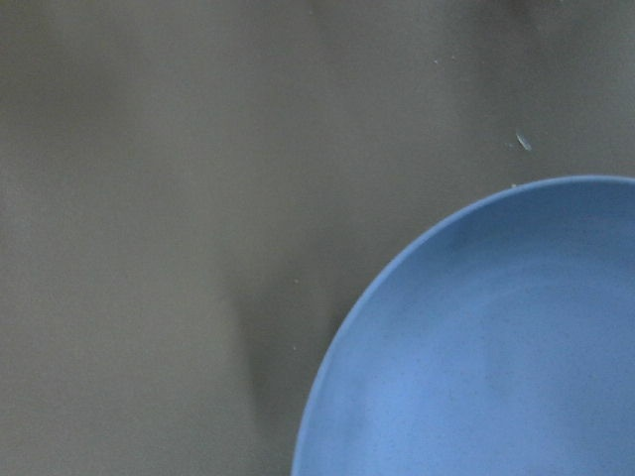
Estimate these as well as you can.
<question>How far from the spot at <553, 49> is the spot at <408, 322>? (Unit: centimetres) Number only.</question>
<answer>14.0</answer>
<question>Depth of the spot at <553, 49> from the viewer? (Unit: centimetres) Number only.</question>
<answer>20.6</answer>
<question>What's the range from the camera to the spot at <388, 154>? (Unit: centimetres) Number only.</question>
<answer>19.3</answer>
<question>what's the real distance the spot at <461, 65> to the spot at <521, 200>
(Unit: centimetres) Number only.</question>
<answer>6.9</answer>
